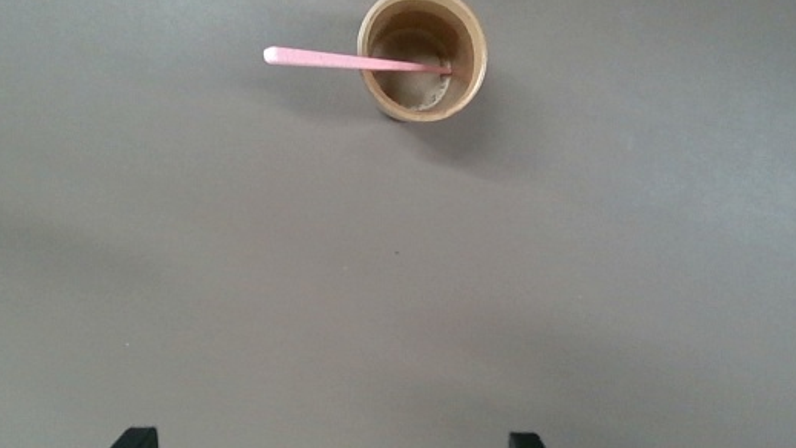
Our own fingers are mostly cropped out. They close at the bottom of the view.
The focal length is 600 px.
Measured from the fingertips, the chopstick at (351, 59) is 24.7 cm away.
